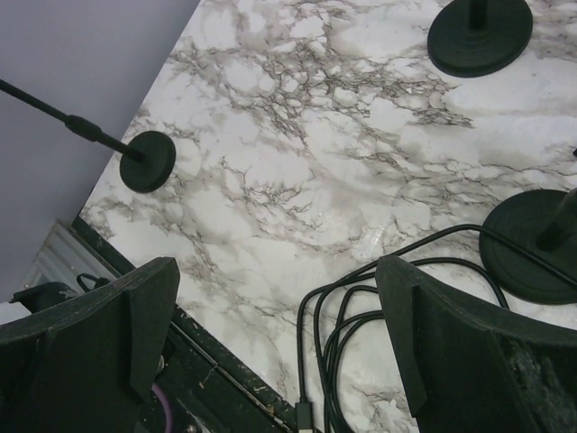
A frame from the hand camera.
Query: How much space is there between your fingertips and the black stand @ (478, 36)? [cm]
Result: 40.5 centimeters
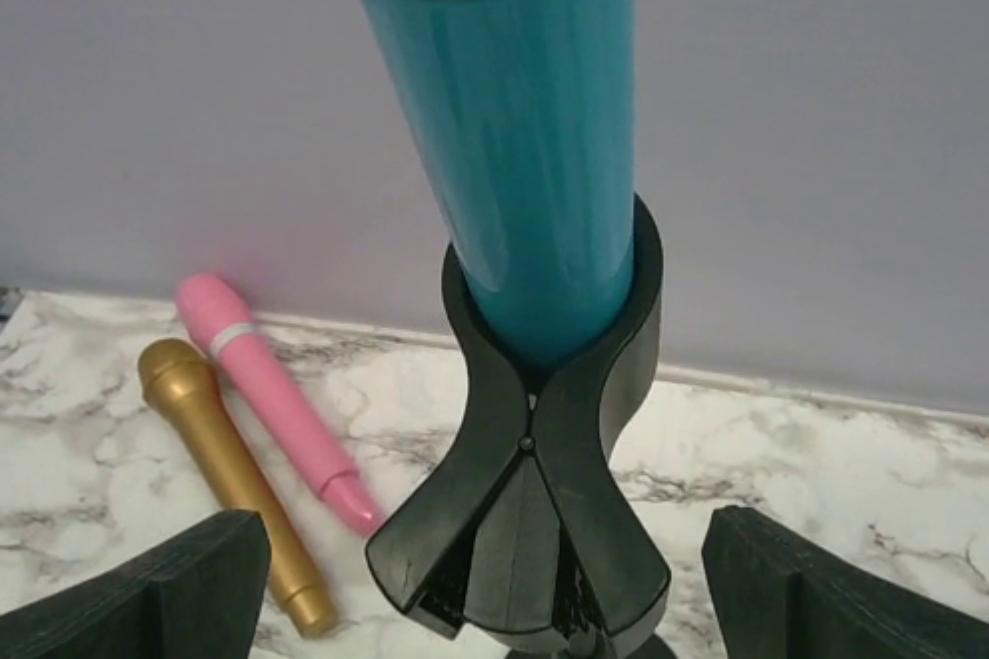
Query: How much space is there between your fingertips and the stand @ (522, 544)? [cm]
Result: 1.4 centimeters
